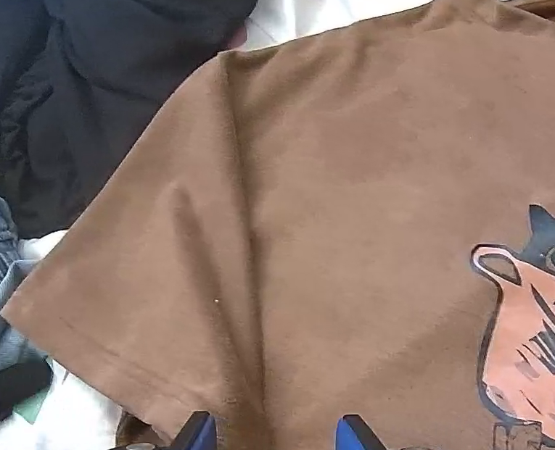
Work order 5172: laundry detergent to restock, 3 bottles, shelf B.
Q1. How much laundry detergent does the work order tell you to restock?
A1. 3 bottles

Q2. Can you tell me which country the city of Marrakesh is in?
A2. Morocco

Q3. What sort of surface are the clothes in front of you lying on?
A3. They are lying on a white surface that looks like cloth.

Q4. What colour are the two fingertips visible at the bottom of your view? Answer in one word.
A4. Blue

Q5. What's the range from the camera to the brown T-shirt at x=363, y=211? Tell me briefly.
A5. About 26.1 centimeters from the camera.

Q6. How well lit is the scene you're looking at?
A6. It is brightly and fairly evenly lit, with soft shadows in the folds of the fabric.

